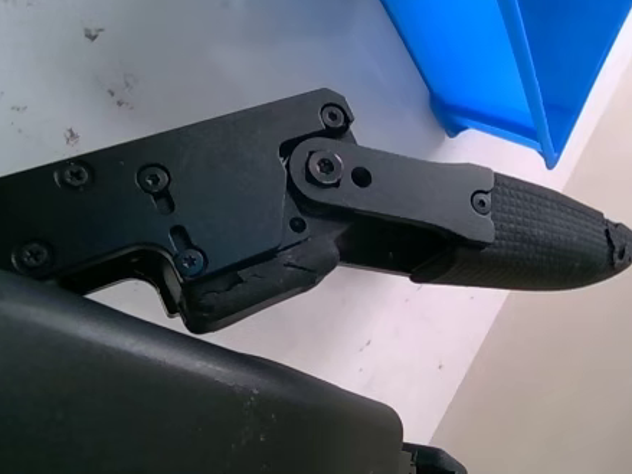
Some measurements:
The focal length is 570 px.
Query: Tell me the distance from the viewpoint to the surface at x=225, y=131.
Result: 0.082 m.
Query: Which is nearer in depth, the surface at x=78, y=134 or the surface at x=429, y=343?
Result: The surface at x=78, y=134.
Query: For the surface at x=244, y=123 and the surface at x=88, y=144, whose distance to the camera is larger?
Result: The surface at x=88, y=144.
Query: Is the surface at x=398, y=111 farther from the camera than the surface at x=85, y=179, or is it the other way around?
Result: The surface at x=398, y=111.
